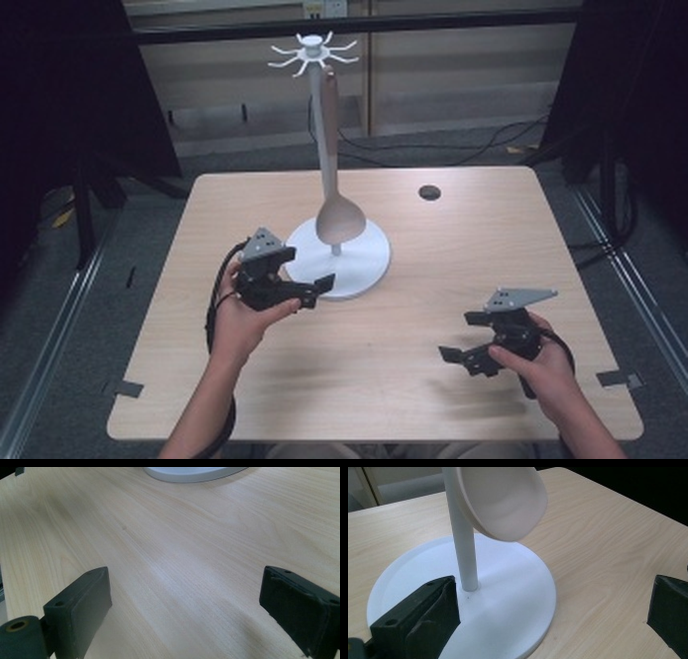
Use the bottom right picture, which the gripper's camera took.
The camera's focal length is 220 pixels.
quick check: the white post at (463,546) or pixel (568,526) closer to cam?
the white post at (463,546)

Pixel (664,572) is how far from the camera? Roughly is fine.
approx. 325 millimeters

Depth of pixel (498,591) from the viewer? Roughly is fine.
approx. 260 millimeters

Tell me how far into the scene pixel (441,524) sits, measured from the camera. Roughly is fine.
approx. 366 millimeters

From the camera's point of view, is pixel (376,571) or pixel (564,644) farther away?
pixel (376,571)

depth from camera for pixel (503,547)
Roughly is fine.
approx. 317 millimeters

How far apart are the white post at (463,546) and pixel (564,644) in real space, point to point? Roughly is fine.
approx. 146 millimeters

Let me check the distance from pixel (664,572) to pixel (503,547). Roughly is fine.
approx. 257 millimeters

